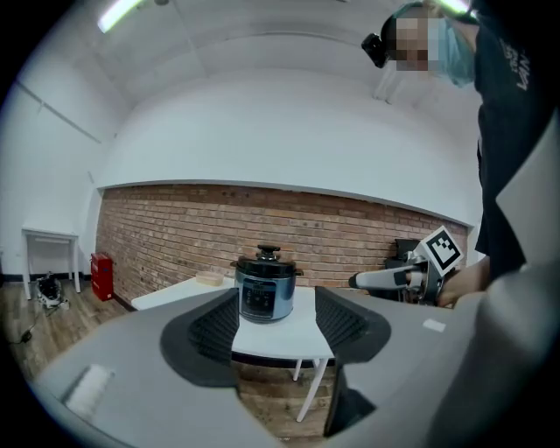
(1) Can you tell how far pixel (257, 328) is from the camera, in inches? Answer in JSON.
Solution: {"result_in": 14.7}
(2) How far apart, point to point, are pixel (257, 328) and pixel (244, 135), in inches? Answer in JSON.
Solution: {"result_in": 46.8}
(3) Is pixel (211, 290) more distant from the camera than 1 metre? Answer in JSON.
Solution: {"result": false}
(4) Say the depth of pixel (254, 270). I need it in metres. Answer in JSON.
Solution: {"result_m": 0.422}
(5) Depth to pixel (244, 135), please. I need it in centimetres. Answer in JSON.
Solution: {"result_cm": 89.9}
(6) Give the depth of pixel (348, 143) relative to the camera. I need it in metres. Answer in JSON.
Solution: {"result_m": 0.875}
